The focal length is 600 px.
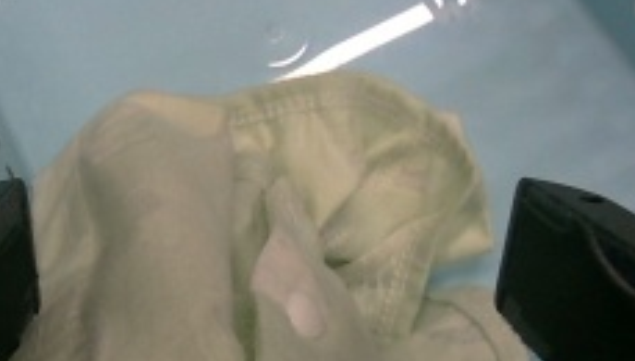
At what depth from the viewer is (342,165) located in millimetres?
170

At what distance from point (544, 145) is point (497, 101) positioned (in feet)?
0.069

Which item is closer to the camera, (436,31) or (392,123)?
(392,123)

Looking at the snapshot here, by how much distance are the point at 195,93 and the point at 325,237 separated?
74 millimetres

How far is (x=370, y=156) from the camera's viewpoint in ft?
0.591

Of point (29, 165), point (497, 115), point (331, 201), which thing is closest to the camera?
point (331, 201)

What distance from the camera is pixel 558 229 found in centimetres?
9.2

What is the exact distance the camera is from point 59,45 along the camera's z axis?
0.209 meters

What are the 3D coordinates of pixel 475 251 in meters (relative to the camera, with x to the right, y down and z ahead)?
(0.045, 0.021, 0.181)

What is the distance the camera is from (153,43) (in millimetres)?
212

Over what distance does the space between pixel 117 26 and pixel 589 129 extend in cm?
16.4

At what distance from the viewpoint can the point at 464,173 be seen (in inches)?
7.11

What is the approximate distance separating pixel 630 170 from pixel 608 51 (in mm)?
41

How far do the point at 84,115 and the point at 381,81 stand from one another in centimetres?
10.1

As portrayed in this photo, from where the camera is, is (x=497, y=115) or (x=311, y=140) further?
(x=497, y=115)

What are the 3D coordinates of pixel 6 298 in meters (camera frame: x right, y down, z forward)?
(-0.045, 0.017, 0.081)

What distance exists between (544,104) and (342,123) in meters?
0.081

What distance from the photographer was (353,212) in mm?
176

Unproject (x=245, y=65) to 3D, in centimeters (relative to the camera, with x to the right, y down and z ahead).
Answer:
(-2.6, -4.0, 21.2)

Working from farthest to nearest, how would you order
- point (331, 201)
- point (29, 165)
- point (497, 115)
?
point (497, 115) → point (29, 165) → point (331, 201)

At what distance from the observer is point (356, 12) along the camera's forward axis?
22.2 cm

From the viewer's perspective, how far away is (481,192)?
181mm
